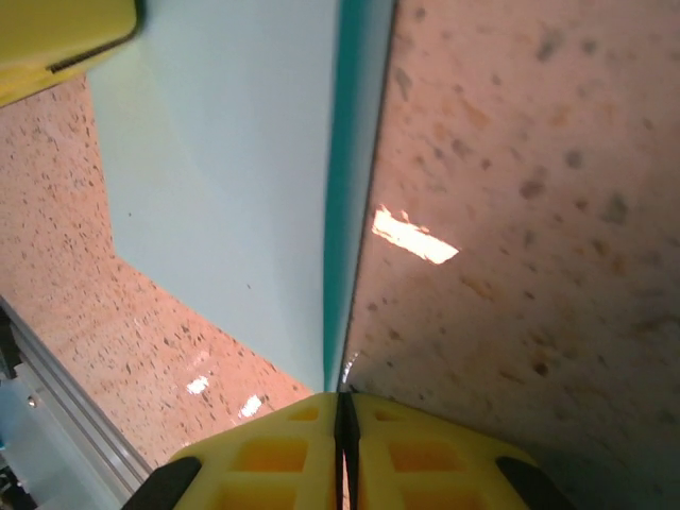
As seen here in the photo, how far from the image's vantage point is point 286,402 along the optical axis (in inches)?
4.27

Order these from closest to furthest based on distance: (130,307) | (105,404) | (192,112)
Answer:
1. (192,112)
2. (130,307)
3. (105,404)

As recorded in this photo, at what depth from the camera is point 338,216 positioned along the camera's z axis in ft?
0.250

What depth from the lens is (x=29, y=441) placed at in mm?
413

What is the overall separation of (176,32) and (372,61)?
0.161ft

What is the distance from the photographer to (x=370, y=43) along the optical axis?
6.1cm

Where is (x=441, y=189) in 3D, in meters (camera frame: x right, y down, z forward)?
(0.015, -0.010, 0.062)

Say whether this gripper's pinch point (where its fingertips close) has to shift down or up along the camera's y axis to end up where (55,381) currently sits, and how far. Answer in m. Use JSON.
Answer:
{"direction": "down", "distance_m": 0.047}

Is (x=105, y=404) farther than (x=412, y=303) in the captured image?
Yes

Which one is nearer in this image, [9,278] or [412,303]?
[412,303]

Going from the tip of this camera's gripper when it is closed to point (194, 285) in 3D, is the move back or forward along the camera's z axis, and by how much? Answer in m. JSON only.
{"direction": "forward", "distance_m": 0.024}

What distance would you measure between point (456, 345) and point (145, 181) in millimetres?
94

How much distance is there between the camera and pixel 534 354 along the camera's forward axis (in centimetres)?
6.2

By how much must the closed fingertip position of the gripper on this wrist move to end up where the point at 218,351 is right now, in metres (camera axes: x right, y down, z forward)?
(-0.037, -0.008, 0.029)

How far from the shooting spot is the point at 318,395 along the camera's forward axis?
0.086m

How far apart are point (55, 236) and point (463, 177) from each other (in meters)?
0.182

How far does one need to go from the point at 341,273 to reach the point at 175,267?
0.205 ft

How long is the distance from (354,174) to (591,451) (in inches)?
2.22

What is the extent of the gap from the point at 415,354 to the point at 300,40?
0.190 feet

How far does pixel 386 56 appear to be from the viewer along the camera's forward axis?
0.060 metres

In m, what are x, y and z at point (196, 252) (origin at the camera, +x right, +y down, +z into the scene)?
(-0.039, -0.002, 0.111)

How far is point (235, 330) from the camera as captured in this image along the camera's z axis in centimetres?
11.2

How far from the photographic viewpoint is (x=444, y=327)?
2.78 inches

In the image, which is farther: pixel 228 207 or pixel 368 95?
pixel 228 207

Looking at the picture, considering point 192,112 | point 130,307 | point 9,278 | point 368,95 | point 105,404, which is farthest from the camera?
point 9,278

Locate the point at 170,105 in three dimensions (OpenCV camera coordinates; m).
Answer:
(-0.040, -0.036, 0.096)

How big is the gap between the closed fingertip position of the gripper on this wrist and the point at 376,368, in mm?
17
